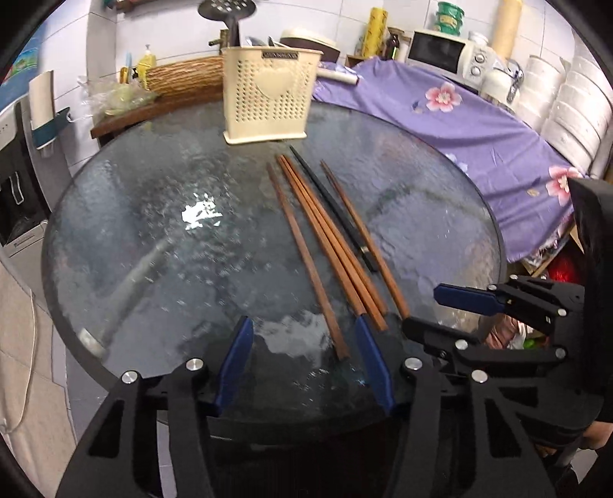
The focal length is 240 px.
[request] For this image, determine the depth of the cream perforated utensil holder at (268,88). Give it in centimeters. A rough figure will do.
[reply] 27 cm
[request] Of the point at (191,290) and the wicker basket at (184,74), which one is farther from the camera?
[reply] the wicker basket at (184,74)
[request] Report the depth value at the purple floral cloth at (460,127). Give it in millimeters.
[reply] 619 mm
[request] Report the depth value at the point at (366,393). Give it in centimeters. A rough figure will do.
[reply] 13 cm
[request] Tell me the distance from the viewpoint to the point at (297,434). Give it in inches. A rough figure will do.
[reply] 4 in
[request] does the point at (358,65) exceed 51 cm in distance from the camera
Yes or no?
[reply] yes
